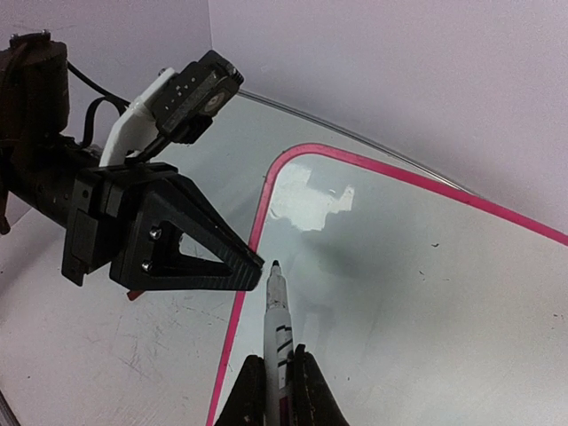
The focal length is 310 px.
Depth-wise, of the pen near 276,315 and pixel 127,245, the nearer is the pen near 276,315.
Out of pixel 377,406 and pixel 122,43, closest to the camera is pixel 377,406.
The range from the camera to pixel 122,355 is 0.311 meters.
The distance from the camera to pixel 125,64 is 0.545 meters.
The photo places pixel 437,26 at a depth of 0.377 meters.
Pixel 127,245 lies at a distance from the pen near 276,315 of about 0.103 meters.
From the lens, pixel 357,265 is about 0.162 meters away.
